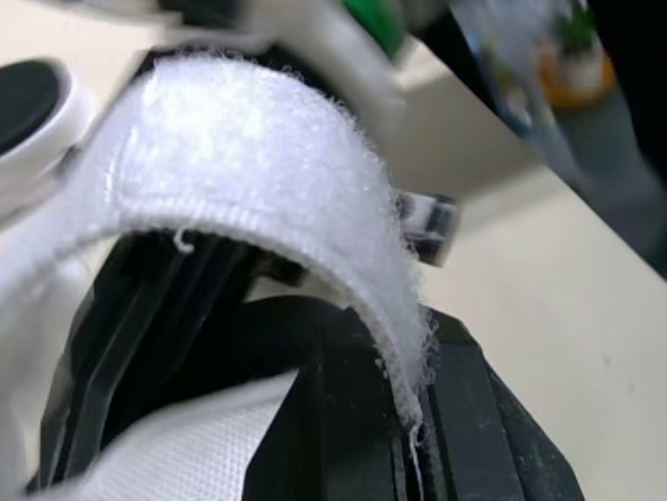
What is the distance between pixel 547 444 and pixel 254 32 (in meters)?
0.10

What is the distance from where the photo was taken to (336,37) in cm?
14.9

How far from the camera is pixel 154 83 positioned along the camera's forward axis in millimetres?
64

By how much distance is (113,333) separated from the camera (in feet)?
0.39

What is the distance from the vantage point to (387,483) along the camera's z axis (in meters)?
0.06

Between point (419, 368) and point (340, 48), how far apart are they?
9.9 centimetres

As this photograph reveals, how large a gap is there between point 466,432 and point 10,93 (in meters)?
0.27

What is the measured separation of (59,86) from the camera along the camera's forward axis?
0.27 m

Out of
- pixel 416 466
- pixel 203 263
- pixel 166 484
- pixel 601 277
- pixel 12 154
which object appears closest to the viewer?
pixel 416 466

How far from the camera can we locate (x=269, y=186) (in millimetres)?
59

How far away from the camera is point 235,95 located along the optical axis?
63mm

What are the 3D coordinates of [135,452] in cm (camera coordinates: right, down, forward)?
(-2.9, 3.0, 9.7)

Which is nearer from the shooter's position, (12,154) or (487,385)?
(487,385)

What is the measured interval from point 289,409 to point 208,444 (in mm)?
32

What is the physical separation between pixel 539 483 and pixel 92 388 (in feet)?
0.26

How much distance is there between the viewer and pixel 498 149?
230 millimetres

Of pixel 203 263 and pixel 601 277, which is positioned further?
pixel 601 277

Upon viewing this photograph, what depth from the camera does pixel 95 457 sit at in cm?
11.0

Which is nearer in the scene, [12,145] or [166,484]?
[166,484]

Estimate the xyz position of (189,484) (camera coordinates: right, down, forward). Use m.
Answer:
(-0.020, 0.032, 0.090)

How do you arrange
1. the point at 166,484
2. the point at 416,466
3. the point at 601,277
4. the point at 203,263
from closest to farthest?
1. the point at 416,466
2. the point at 166,484
3. the point at 203,263
4. the point at 601,277

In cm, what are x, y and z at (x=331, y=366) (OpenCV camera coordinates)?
(0.0, 1.3, 7.3)

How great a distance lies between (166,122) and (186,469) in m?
0.05
